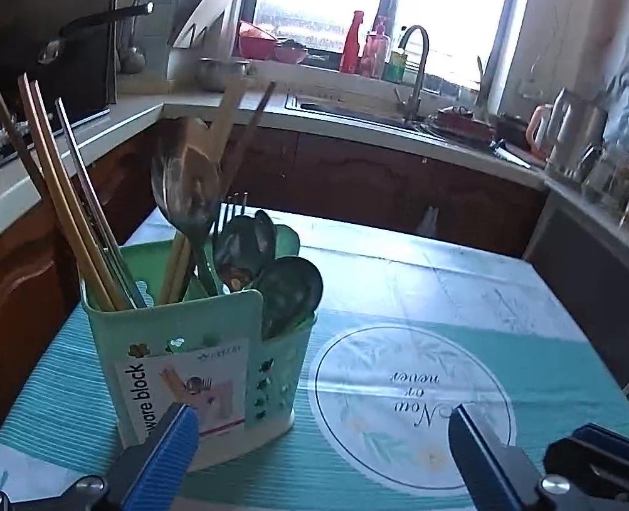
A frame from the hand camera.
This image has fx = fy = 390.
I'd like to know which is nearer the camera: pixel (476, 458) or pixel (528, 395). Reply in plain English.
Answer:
Between pixel (476, 458) and pixel (528, 395), the one more in the foreground is pixel (476, 458).
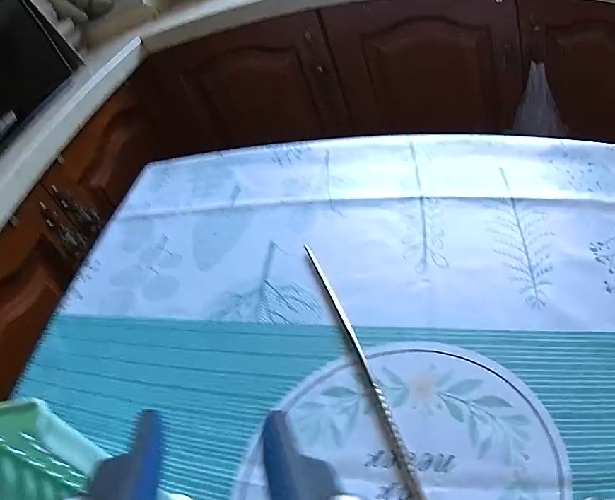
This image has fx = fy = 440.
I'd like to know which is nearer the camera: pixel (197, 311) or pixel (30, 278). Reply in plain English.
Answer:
Between pixel (197, 311) and pixel (30, 278), the one more in the foreground is pixel (197, 311).
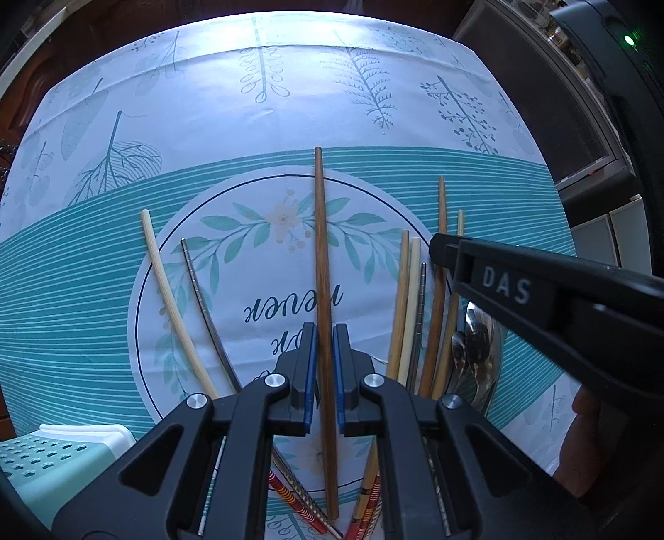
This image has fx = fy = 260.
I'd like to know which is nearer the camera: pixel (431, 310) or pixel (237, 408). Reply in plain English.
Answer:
Between pixel (431, 310) and pixel (237, 408), the one more in the foreground is pixel (237, 408).
